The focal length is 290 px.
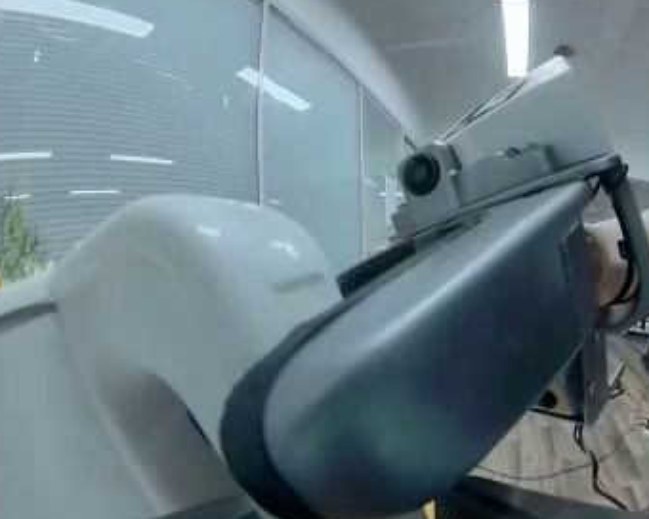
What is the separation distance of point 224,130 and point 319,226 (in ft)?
2.483

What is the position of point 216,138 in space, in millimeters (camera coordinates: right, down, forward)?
(-422, -484, 1144)

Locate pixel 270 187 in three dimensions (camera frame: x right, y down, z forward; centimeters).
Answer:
(-25.5, -33.8, 140.1)

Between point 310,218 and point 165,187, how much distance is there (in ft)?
2.730

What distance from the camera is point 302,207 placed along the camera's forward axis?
161.1cm

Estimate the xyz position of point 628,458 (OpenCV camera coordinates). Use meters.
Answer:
(1.548, 0.912, 0.727)

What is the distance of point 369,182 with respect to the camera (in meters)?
2.312

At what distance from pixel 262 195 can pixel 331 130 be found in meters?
0.780

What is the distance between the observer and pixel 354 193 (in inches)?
82.87

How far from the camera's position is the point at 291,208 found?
1525 mm

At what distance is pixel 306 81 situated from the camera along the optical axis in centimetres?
162.3

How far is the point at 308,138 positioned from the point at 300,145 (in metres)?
0.088

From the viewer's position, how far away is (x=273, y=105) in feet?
4.639

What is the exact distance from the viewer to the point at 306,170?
163.8cm

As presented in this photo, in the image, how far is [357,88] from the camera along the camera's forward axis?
2135mm

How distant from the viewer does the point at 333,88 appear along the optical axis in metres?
1.858
